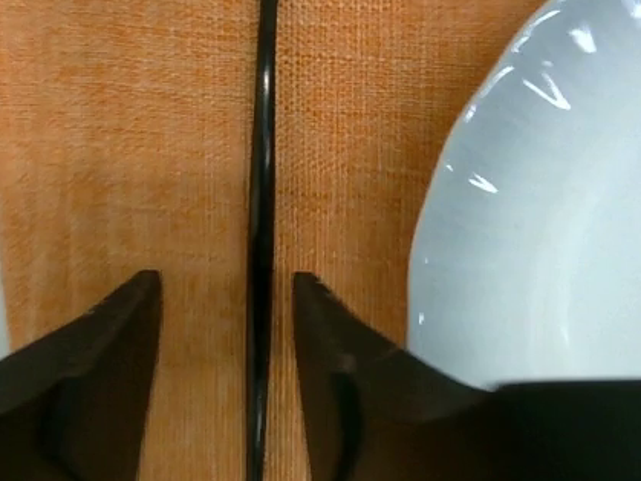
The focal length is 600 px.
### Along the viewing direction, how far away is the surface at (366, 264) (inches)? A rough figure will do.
I'd estimate 7 in.

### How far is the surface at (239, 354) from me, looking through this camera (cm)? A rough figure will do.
The camera is 17 cm from the surface at (239, 354).

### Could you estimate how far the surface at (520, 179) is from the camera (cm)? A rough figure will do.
I'd say 14 cm.

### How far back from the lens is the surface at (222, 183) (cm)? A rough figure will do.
About 17 cm from the camera.

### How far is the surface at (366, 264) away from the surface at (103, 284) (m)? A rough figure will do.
Roughly 0.08 m in a straight line.

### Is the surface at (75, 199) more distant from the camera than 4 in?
yes

